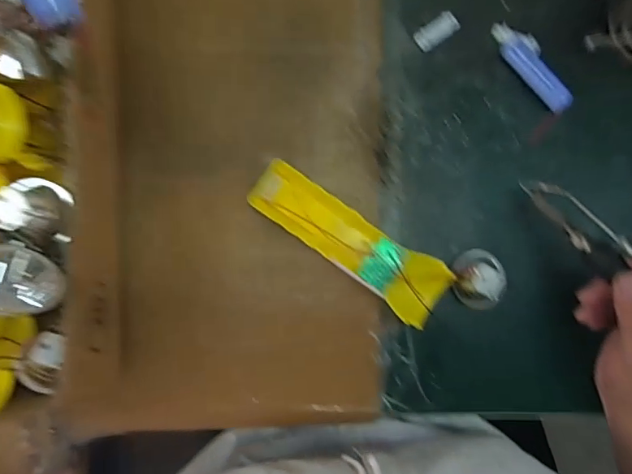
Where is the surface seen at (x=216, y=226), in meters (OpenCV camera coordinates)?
(-0.077, -0.008, 0.365)

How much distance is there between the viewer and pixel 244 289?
1.184 ft

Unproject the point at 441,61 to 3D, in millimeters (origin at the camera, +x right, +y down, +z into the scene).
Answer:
(103, -143, 370)

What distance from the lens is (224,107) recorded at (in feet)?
1.239

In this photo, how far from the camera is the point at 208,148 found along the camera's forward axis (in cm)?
37.5

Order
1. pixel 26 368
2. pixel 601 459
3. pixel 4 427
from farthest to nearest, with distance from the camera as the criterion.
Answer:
pixel 601 459 → pixel 4 427 → pixel 26 368

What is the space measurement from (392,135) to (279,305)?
0.164m

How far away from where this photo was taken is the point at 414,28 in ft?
1.209

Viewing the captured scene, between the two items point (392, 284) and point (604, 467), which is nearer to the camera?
point (392, 284)

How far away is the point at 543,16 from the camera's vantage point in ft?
1.203

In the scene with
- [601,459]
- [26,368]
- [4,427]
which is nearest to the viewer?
[26,368]

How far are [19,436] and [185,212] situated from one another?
0.204 metres

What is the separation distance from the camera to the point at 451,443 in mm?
331

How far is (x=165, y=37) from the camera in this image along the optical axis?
37.8 cm

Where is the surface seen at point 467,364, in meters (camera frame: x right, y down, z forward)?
(0.141, 0.118, 0.407)

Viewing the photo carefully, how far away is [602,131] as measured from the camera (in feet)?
1.207

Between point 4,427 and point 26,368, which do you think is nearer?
point 26,368

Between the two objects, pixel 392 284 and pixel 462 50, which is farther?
pixel 462 50

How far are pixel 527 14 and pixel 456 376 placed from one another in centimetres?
31.8

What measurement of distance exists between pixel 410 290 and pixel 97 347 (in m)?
0.216

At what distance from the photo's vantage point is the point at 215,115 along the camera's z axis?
14.85 inches

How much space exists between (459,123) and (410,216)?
0.086 m
